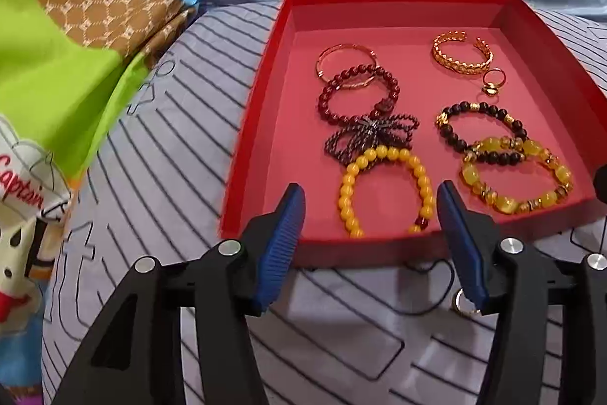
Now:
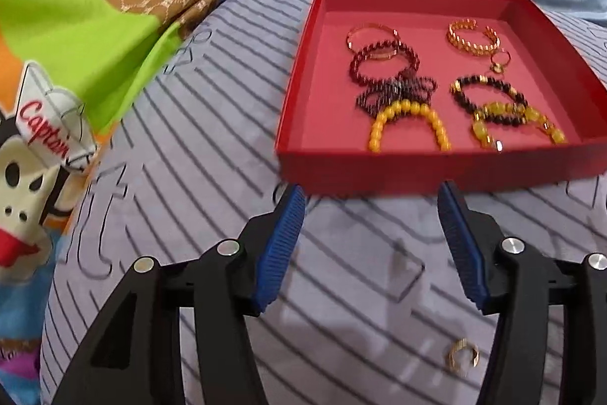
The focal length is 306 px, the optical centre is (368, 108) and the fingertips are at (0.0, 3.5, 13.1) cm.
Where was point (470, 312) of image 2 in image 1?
[455, 386]
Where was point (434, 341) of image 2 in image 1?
out of view
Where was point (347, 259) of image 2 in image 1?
[320, 339]
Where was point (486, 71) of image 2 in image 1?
[478, 95]
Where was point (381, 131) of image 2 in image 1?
[352, 186]
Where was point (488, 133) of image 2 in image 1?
[480, 180]
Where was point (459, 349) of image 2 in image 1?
out of view
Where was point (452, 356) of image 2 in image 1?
out of view
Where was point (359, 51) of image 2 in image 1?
[329, 81]
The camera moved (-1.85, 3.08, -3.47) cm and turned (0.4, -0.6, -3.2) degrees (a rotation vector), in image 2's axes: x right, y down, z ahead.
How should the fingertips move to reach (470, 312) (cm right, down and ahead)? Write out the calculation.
Match in image 1: (455, 386)
Lens distortion: too large to triangulate
Depth by eye ≈ 13.3 cm
Right of the camera ≈ 5.5 cm
Down from the camera ≈ 11.1 cm
Offset = (right, down, depth) − fingertips = (5.5, 11.1, 13.3) − (0.0, 3.5, 13.1) = (5.5, 7.6, 0.2) cm
Would the fingertips close on that exact spot? no
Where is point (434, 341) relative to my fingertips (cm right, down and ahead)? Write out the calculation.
Match in image 1: out of view, so can't triangulate
Depth by eye ≈ 12.2 cm
Right of the camera ≈ 3.4 cm
Down from the camera ≈ 12.1 cm
Offset = (right, down, depth) − fingertips = (3.4, 12.1, 12.2) − (0.0, 3.5, 13.1) = (3.4, 8.6, -0.9) cm
Would the fingertips close on that exact spot? no
